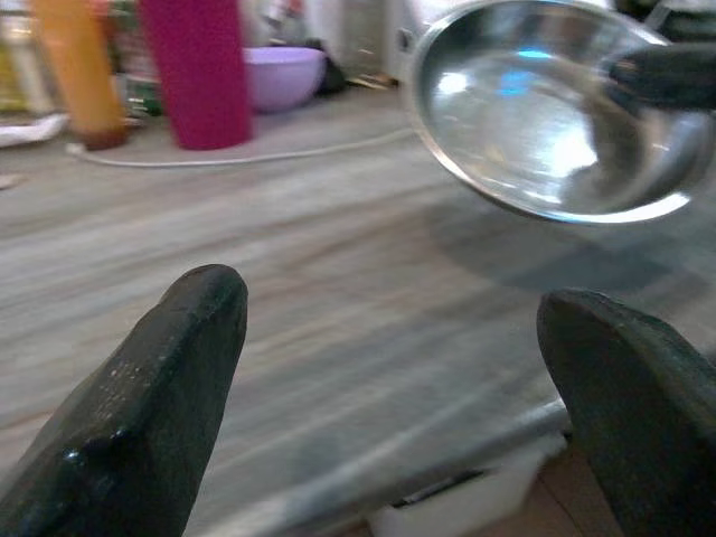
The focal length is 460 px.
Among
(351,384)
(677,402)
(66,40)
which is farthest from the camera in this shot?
(66,40)

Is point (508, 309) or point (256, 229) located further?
point (256, 229)

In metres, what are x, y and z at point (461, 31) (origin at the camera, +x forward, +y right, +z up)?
(0.259, 0.056, 0.133)

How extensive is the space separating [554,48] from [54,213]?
352 mm

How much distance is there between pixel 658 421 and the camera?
0.07 meters

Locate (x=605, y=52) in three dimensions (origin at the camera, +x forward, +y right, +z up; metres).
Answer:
(0.261, 0.140, 0.123)

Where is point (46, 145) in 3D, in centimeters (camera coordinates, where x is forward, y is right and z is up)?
(44.6, -31.1, 11.8)

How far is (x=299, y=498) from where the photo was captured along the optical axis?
143 mm

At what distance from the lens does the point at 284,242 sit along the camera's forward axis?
27.6 centimetres

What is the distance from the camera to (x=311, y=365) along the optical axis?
7.38 inches

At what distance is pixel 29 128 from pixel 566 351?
0.57m

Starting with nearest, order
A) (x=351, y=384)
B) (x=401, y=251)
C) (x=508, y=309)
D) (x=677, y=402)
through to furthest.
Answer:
(x=677, y=402) < (x=351, y=384) < (x=508, y=309) < (x=401, y=251)

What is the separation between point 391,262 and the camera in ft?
0.83

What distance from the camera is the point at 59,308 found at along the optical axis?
227 mm

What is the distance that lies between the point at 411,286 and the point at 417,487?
10.2 centimetres

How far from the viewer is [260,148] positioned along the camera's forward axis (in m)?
0.43

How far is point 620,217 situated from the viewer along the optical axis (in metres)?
0.20

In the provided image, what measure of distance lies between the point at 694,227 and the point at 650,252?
0.156 ft

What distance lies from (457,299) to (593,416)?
14.5cm

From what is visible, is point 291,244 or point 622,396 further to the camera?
point 291,244

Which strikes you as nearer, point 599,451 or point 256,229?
point 599,451

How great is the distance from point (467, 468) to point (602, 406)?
0.307 feet

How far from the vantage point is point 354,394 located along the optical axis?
0.17 m
